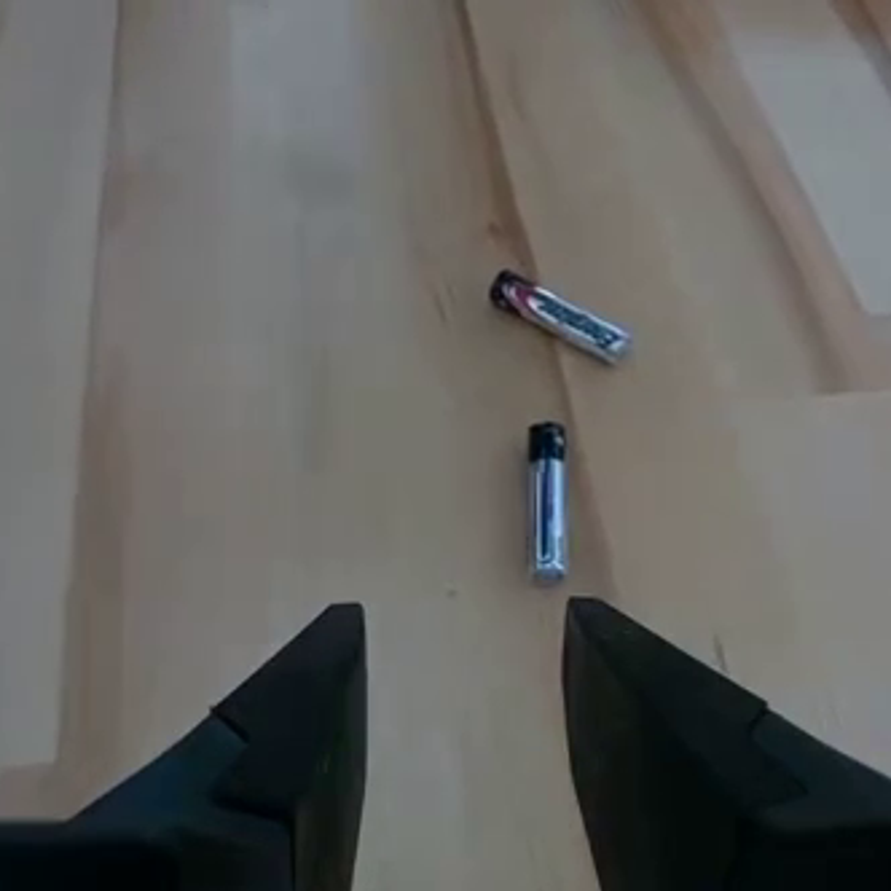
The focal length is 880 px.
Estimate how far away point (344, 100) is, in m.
0.314
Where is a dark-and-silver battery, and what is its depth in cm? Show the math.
Position in the image: (524, 299)
Edge pixels: (492, 283), (626, 350)
Size in pixels = sqrt((626 - 492)^2 + (350 - 283)^2) = 150 px
Physical size: about 4.4 cm
Depth = focal length * physical size / size in pixels = 880 * 4.4 / 150 = 25.8 cm
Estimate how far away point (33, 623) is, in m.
0.223
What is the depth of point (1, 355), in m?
0.266
